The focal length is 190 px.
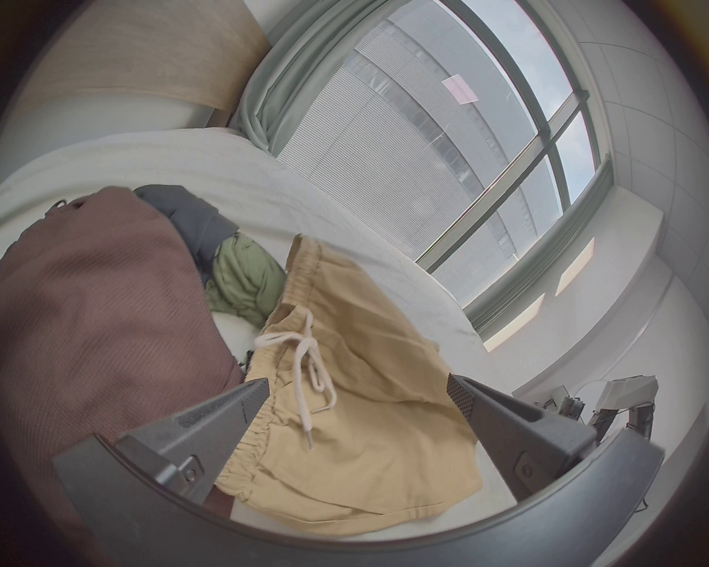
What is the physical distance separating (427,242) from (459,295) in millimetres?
650

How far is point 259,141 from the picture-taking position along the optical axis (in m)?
0.737

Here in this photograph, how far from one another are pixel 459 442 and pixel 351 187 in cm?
127.3

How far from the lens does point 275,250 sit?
32.0cm

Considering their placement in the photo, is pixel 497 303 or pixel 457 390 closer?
pixel 457 390

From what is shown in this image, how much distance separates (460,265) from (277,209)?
4.958 ft

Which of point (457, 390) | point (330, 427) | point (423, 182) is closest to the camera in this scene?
point (457, 390)

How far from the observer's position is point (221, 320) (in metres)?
0.180

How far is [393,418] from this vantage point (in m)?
0.219

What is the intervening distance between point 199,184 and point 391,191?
113.8cm

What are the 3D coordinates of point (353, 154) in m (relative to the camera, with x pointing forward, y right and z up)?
(1.010, -0.003, 0.775)

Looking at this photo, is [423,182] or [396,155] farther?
[423,182]

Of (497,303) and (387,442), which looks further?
(497,303)

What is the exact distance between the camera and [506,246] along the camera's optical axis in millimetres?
1436

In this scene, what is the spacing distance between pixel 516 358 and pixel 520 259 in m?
0.973

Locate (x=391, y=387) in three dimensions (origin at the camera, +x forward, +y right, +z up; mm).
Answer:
(211, 45, -124)

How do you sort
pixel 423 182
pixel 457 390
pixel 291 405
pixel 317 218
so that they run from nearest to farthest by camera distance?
pixel 457 390 < pixel 291 405 < pixel 317 218 < pixel 423 182

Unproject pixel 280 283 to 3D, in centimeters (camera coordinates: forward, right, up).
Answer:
(22.2, -8.9, 0.0)

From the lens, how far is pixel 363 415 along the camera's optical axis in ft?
0.656

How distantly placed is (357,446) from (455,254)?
1536mm

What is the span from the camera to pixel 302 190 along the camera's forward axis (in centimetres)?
71.5

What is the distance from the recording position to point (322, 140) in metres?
0.937

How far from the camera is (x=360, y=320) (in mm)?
208
